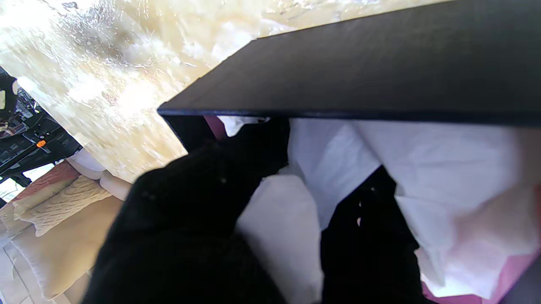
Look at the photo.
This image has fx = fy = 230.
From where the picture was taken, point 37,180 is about 79.1 cm away.
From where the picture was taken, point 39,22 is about 27.1 cm away.
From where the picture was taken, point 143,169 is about 47.1 cm away.
